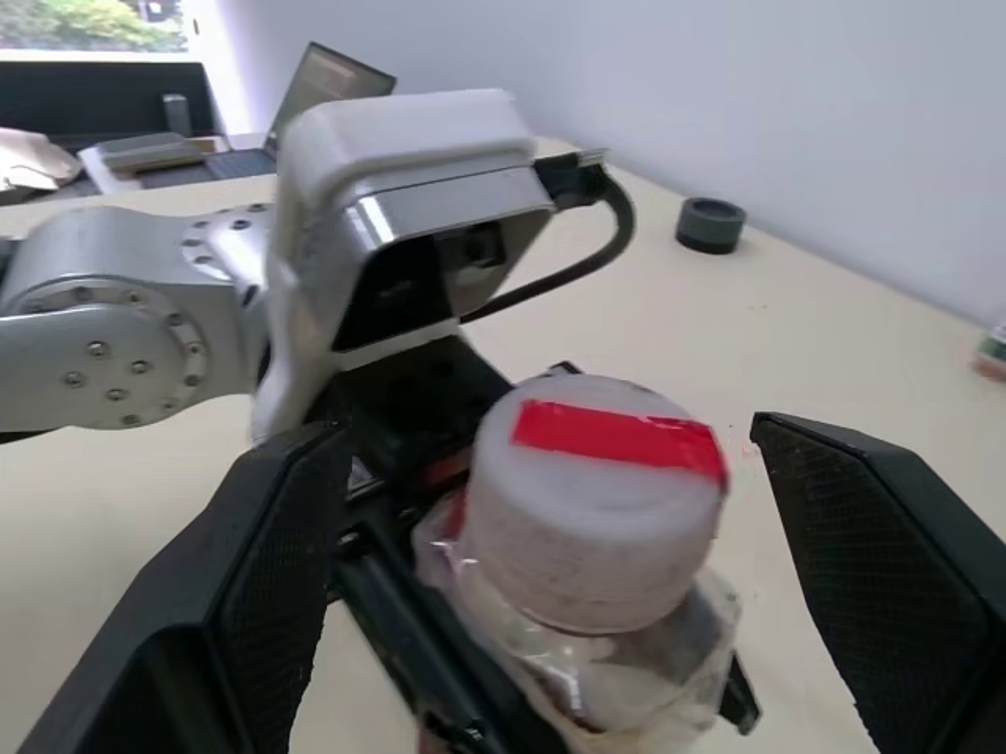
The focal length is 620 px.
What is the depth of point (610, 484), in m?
0.094
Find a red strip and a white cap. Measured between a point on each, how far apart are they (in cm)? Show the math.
Red strip: at (648, 440), depth ≈ 10.0 cm
White cap: at (591, 542), depth ≈ 8.8 cm
Offset across the image ≈ 1.7 cm
Depth offset = 10.0 − 8.8 = 1.2 cm
Total distance = √(offset across the image² + depth offset²) = √(1.7² + 1.2²) = 2.1 cm
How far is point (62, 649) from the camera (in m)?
0.238
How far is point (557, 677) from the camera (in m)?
0.101
